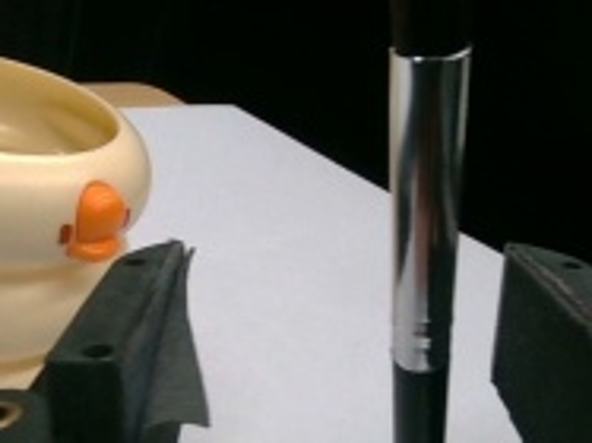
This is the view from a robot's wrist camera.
1. quick check: the point at [42, 352] or the point at [229, 428] closer to cam?
the point at [42, 352]
2. I'd like the distance from the camera to the point at [58, 295]. Answer in inches.
7.6 inches
3. Depth check: is the point at [248, 128] in front of the point at [422, 435] from the camera's point of view? Answer yes or no.
no
